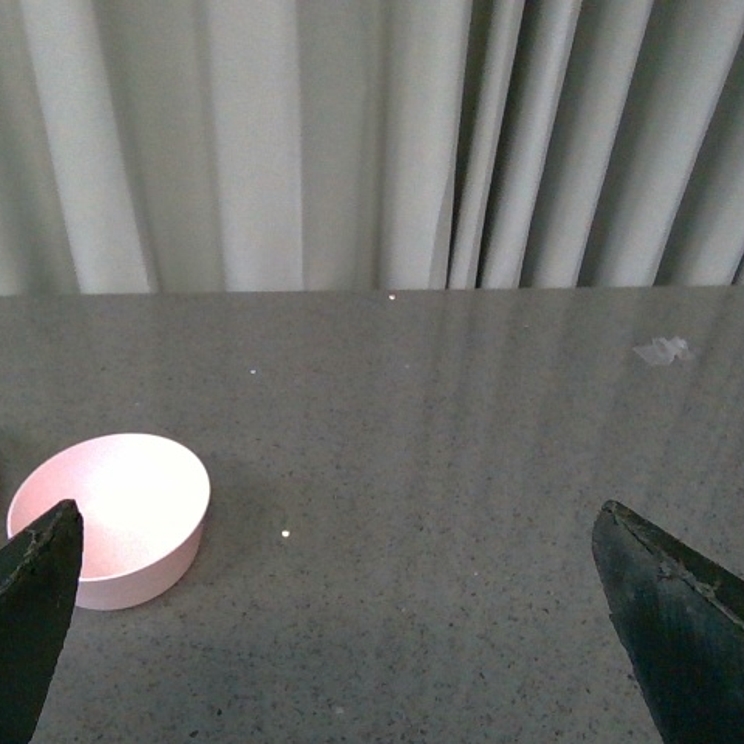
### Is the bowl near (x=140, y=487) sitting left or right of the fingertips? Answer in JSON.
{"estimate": "left"}

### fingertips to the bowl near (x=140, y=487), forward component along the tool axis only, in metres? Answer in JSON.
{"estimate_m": 0.260}

